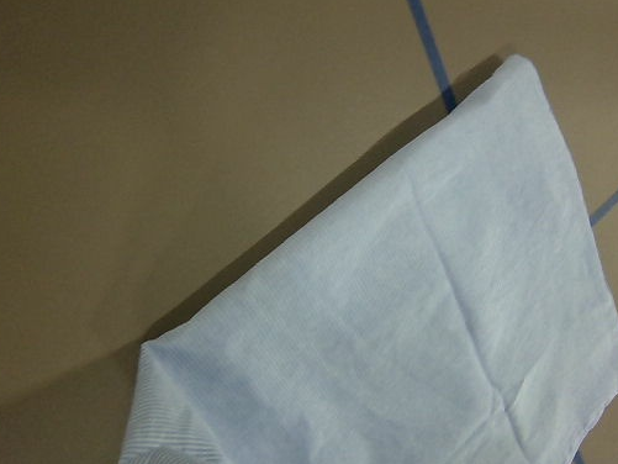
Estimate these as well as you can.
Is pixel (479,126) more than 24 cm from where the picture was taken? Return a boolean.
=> True
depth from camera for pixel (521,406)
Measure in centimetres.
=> Around 45.5 cm.
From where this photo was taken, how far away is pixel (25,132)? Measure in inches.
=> Around 10.6 in.
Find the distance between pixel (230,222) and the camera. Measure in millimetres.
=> Around 322 mm.
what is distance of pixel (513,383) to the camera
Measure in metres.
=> Around 0.449 m.
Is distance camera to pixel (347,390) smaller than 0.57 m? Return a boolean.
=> True
